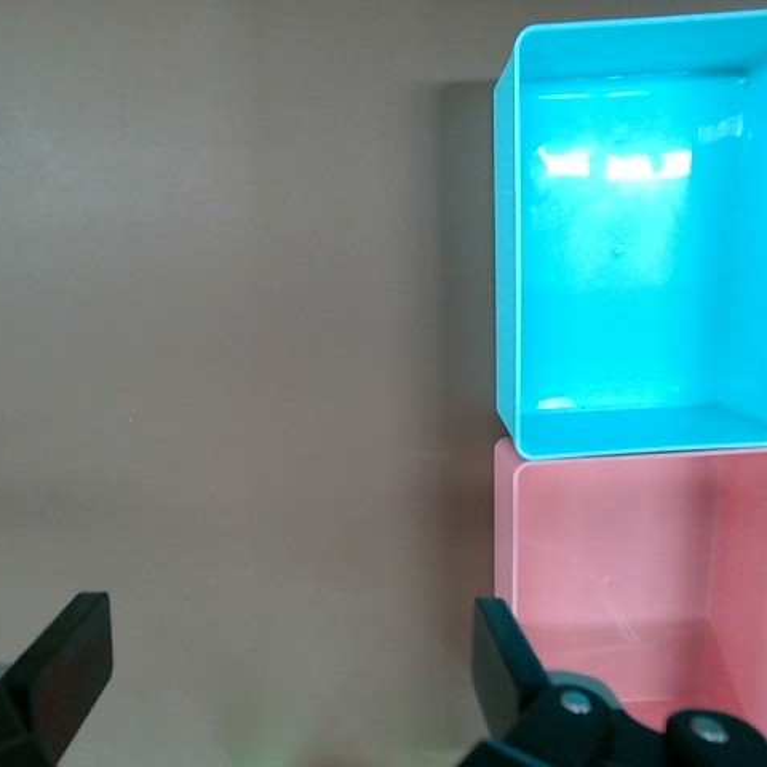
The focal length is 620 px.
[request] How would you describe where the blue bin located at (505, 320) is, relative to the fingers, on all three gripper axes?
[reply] Right 15.6 cm, then up 7.3 cm, then forward 36.8 cm.
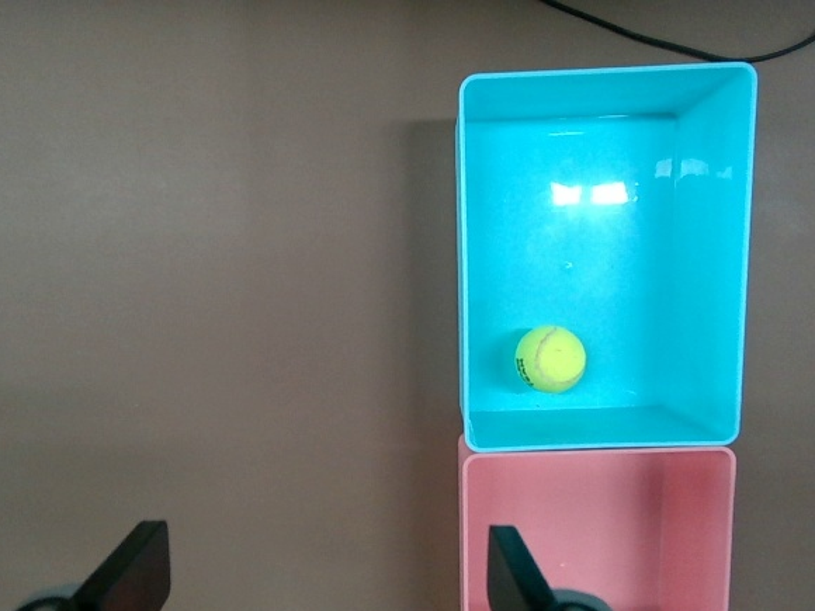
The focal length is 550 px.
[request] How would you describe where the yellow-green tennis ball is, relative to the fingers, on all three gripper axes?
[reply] Right 18.3 cm, then up 0.2 cm, then forward 34.7 cm.
